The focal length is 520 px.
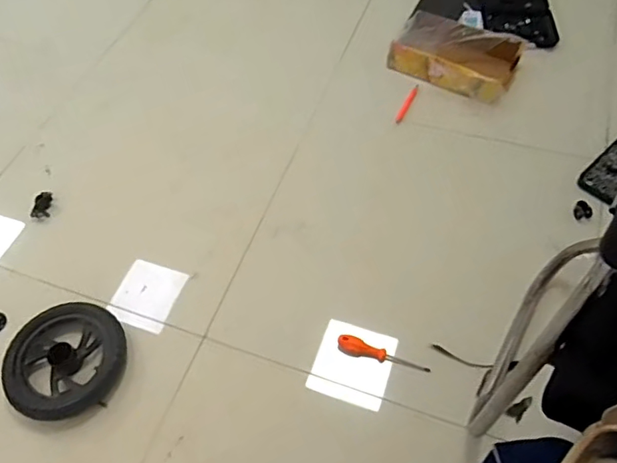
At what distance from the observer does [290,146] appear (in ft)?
4.83

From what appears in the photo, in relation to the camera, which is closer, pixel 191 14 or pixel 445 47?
pixel 445 47

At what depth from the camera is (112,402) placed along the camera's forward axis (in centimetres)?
110.7

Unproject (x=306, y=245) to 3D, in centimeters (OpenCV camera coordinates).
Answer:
(-0.6, 3.9, 144.3)

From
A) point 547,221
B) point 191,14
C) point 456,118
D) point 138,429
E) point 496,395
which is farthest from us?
point 191,14

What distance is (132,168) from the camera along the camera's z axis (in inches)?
56.58

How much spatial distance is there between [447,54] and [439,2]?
13.08 inches

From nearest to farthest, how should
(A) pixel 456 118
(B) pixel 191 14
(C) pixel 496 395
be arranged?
(C) pixel 496 395 → (A) pixel 456 118 → (B) pixel 191 14

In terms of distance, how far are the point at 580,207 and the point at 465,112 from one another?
40.9 cm

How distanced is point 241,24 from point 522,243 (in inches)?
48.55

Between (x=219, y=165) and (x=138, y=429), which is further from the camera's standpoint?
(x=219, y=165)

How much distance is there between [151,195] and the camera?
1.39 m

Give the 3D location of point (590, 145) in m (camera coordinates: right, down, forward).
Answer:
(0.763, -0.234, 1.458)

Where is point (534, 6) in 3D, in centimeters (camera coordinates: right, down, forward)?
(72.4, -72.2, 172.0)

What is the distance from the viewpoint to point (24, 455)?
1.05m

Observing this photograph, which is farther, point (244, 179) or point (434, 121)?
point (434, 121)

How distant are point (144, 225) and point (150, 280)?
166 mm

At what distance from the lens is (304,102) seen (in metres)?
1.56

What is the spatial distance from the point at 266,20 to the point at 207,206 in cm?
88.9

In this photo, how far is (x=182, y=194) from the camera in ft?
4.54

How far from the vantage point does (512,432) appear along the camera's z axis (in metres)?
1.06

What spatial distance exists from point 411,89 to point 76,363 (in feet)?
3.90

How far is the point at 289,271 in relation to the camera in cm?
141.6
